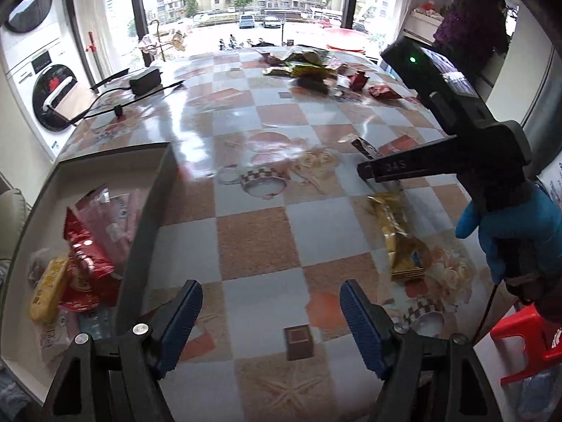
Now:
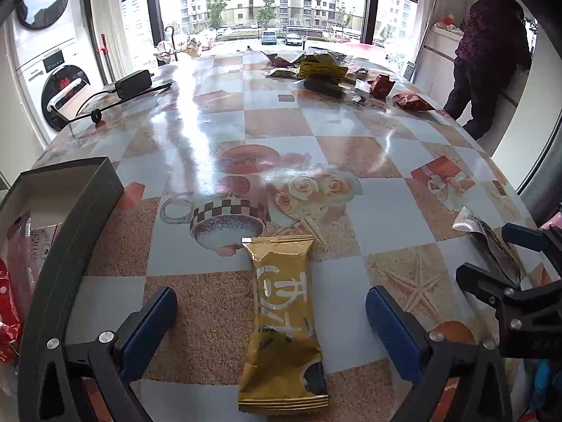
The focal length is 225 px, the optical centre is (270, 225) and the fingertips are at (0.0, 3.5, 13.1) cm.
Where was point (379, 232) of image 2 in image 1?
[356, 184]
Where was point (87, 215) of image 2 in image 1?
[162, 183]
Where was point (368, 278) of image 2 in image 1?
[352, 209]
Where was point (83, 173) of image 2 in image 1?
[150, 154]
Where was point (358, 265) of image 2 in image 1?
[345, 202]
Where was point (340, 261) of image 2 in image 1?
[335, 200]
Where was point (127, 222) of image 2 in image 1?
[189, 187]
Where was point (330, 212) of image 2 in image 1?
[326, 173]
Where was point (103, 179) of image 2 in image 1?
[169, 158]
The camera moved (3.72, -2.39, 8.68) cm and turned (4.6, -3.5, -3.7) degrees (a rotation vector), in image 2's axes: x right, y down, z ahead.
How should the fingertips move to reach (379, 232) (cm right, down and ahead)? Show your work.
Match in image 1: (356, 184)
Lens distortion: too large to triangulate
Estimated depth ~ 13.4 cm
Right of the camera ~ 7.0 cm
Down from the camera ~ 0.5 cm
From the fingertips = (right, down, depth) - fingertips = (7.0, 0.5, 13.4) - (0.0, 3.5, 13.1) = (7.0, -3.0, 0.3) cm
Between the fingers? no
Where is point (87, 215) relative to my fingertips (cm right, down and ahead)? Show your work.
Match in image 1: (162, 183)
Lens distortion: too large to triangulate
Estimated depth ~ 11.6 cm
Right of the camera ~ -12.6 cm
Down from the camera ~ -0.7 cm
From the fingertips = (right, down, depth) - fingertips = (-12.6, -0.7, 11.6) - (0.0, 3.5, 13.1) = (-12.6, -4.2, -1.5) cm
Between the fingers? no
